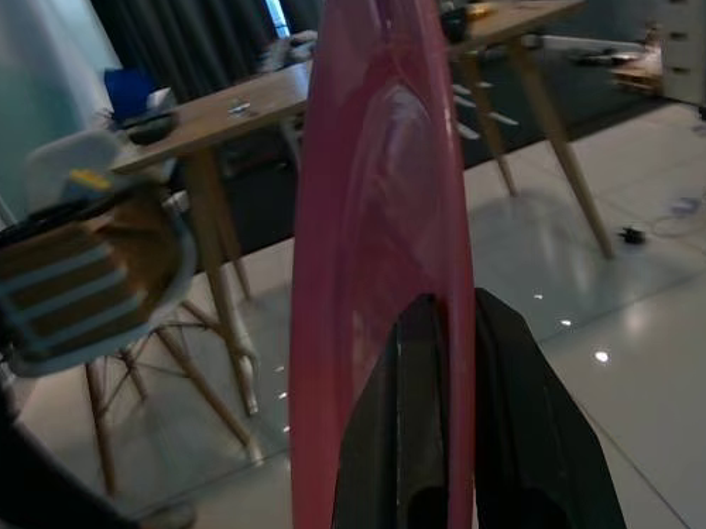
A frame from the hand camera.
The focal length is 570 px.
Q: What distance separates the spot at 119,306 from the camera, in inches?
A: Somewhere near 45.2 inches.
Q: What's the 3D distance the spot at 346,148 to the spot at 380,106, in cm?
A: Close to 3.0 centimetres.
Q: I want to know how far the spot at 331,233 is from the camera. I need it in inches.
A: Maybe 8.0 inches.
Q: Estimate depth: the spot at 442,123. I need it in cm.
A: Roughly 7.9 centimetres from the viewpoint.
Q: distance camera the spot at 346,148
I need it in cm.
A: It's roughly 18.5 centimetres from the lens.
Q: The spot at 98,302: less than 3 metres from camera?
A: yes
